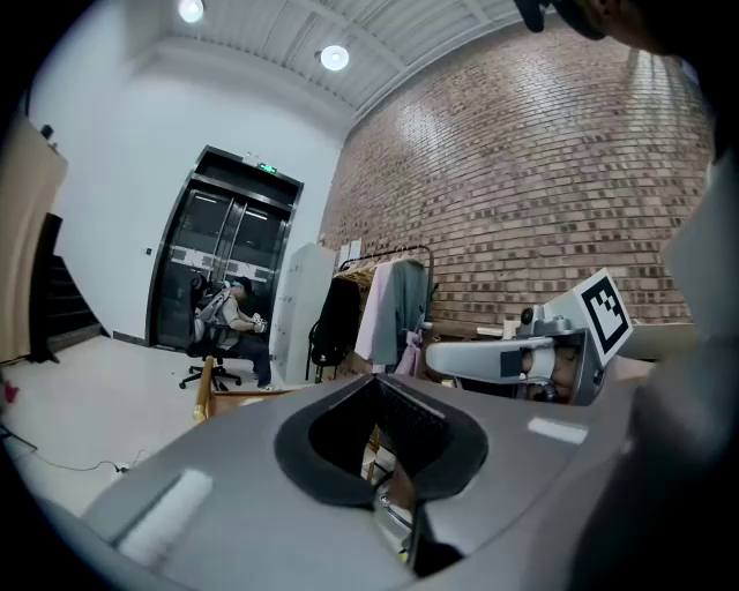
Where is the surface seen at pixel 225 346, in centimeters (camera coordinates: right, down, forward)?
(-144.2, 54.7, 139.3)

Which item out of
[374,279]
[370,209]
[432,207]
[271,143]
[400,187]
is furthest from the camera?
[271,143]

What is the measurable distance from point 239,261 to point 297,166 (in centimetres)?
210.4

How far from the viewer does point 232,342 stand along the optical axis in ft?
4.78

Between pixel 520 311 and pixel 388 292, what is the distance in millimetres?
709

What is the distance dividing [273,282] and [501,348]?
10.742 feet

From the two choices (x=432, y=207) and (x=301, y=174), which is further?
(x=301, y=174)

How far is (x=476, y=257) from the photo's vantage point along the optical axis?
97.9 centimetres

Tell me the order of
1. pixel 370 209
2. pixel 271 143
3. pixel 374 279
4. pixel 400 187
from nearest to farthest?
pixel 374 279 < pixel 400 187 < pixel 370 209 < pixel 271 143

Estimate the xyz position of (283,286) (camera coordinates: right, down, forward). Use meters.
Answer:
(-1.449, -0.086, 2.705)

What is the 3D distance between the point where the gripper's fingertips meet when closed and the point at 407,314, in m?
0.84

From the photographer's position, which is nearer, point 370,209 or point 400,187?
point 400,187

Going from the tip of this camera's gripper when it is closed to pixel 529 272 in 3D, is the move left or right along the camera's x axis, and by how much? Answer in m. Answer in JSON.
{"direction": "right", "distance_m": 0.833}

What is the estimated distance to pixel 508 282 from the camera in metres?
0.81

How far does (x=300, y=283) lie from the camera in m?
2.07

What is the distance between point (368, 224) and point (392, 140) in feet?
4.39

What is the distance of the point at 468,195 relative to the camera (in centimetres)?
106.4

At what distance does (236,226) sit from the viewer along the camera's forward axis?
2393 millimetres

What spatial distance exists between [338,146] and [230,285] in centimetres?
397.4

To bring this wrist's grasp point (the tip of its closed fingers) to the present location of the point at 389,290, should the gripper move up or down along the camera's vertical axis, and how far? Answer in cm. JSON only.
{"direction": "up", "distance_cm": 6.2}

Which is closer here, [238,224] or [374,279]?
[374,279]

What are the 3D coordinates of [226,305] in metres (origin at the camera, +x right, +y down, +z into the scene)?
(-1.381, 0.128, 1.388)

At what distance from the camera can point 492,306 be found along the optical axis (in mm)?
863

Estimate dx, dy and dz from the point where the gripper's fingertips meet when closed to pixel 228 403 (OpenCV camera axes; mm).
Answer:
(-521, 348, 346)

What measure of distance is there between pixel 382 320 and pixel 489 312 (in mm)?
615

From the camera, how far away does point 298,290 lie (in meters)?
2.08

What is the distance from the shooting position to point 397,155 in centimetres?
177.5
